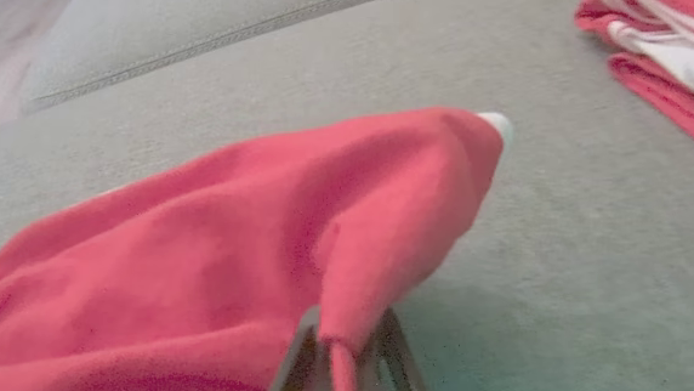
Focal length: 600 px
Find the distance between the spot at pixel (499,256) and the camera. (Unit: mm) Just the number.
176
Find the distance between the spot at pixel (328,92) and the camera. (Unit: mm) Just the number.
284
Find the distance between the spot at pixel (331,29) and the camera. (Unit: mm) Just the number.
360
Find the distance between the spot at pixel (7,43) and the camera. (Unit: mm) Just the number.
2315
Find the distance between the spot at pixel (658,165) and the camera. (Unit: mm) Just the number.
191
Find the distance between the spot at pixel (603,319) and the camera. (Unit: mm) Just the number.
152
